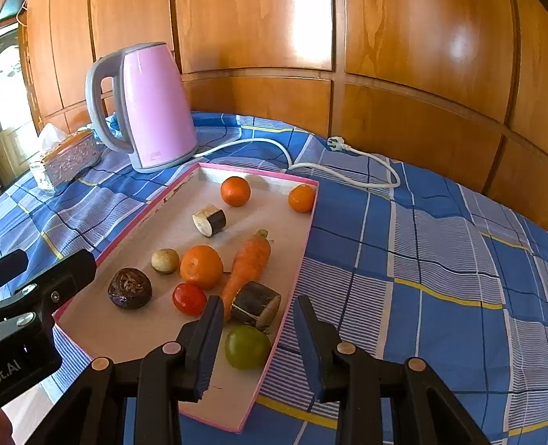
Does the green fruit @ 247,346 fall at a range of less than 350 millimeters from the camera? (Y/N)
Y.
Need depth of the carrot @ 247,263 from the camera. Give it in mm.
209 millimeters.
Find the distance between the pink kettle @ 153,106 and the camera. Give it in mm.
339 millimeters.
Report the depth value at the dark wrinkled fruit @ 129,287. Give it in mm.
181 millimeters.
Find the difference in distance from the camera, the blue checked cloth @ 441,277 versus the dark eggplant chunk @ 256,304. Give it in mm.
61 millimeters.
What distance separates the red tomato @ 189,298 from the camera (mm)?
182 millimeters.
